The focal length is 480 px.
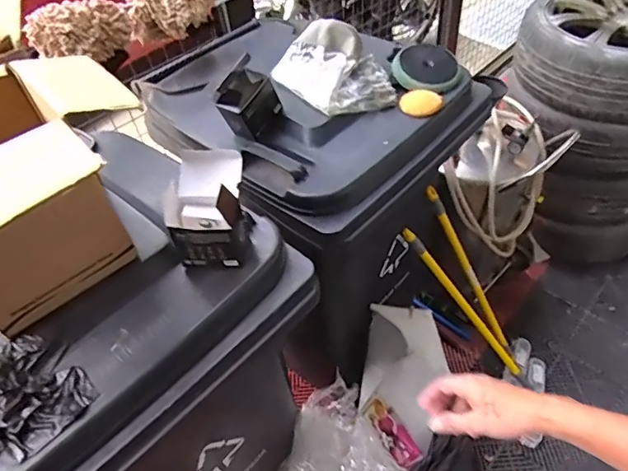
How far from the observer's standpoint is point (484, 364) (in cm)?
167.6

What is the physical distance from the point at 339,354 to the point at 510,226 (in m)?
0.745

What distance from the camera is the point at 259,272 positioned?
2.336 ft

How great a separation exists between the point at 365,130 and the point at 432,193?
0.323m

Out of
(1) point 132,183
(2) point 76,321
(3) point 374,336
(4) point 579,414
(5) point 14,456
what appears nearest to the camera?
(4) point 579,414

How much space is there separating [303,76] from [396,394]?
80.2 centimetres

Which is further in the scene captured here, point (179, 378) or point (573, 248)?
point (573, 248)

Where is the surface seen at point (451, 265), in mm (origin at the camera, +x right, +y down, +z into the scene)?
(368, 81, 1285)

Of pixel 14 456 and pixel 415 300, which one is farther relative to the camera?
pixel 415 300

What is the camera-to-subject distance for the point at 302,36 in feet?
3.347

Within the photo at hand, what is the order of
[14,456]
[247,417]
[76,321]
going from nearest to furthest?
[14,456], [76,321], [247,417]

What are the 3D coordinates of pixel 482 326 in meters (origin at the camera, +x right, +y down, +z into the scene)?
(0.469, 0.253, 1.335)

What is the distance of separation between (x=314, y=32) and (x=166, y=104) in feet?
1.180

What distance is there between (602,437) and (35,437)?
616mm

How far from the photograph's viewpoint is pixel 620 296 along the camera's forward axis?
175.4cm

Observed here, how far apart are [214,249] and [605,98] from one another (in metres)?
1.284

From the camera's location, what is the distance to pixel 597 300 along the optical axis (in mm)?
1762

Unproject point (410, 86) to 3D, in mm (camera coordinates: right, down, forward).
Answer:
(203, -316, 1013)

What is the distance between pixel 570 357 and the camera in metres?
1.617

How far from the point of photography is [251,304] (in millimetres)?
703

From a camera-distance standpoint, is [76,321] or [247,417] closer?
[76,321]

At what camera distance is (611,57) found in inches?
53.20

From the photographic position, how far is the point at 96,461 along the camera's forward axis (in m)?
0.583
